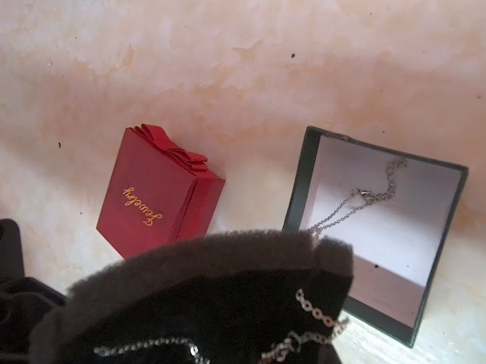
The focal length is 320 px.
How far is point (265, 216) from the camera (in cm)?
22.3
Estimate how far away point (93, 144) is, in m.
0.324
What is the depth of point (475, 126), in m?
0.163
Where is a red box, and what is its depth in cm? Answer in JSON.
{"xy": [165, 188], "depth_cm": 22.0}
